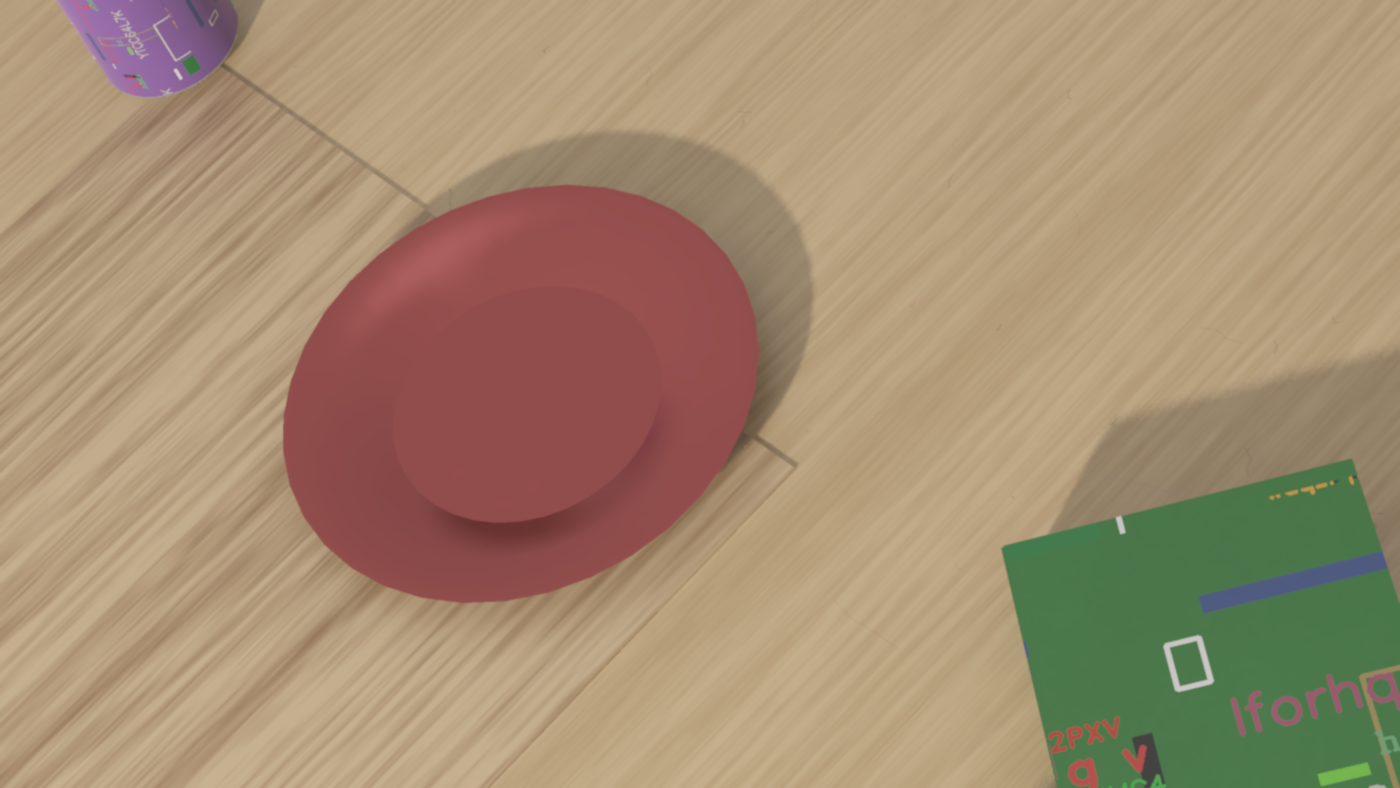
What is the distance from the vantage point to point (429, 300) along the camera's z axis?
1164mm

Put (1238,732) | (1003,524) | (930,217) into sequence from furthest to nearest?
(930,217), (1003,524), (1238,732)

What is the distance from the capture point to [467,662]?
107.4 cm

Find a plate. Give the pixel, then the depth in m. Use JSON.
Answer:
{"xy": [520, 393], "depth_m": 1.133}

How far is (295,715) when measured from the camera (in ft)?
3.546

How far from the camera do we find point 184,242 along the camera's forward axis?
1.228 metres

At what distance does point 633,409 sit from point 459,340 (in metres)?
0.087

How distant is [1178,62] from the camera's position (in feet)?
3.766

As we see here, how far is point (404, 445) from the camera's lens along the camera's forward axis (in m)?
1.133

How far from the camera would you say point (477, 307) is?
3.813 ft

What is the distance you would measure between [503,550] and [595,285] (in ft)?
0.418

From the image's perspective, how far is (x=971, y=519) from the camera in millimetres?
1055

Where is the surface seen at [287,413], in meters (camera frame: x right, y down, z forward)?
(-0.166, 0.008, 1.141)

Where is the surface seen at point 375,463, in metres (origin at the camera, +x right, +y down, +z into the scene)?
(-0.129, 0.028, 1.127)

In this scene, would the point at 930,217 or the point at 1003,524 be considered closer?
the point at 1003,524

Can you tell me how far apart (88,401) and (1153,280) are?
44.4 cm

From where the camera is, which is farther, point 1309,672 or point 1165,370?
point 1165,370

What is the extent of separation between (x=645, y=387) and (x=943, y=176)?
0.490ft
